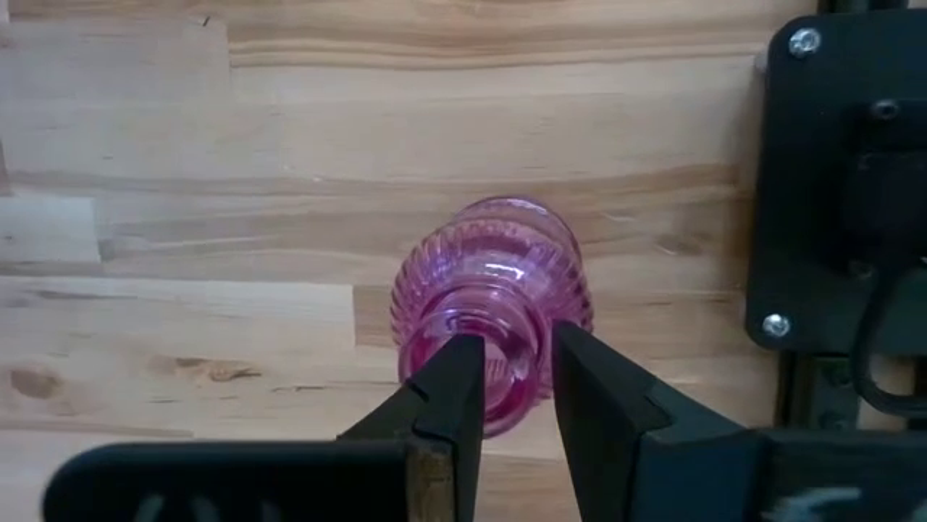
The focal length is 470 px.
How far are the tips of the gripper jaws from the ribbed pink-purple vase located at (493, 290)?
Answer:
1.4 cm
